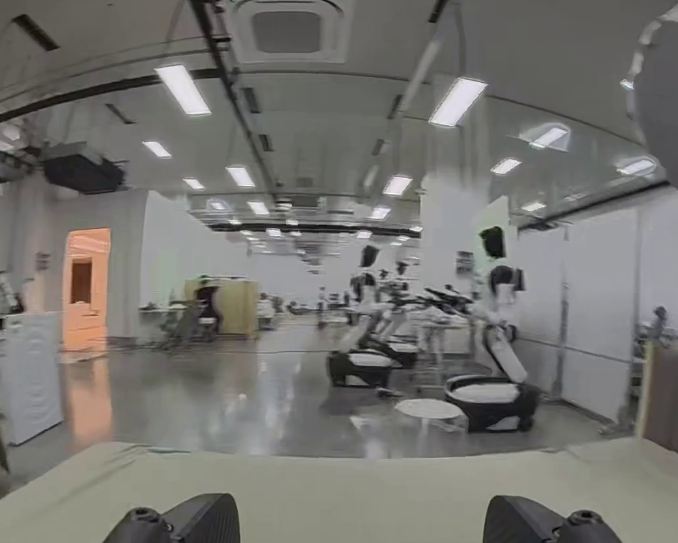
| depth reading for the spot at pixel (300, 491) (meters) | 0.80 |
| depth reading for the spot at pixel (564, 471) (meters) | 0.83 |
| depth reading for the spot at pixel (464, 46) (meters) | 5.19 |
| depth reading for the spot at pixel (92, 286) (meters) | 6.81 |
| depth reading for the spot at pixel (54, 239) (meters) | 6.53 |
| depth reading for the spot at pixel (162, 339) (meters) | 6.70 |
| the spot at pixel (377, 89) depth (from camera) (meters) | 6.92 |
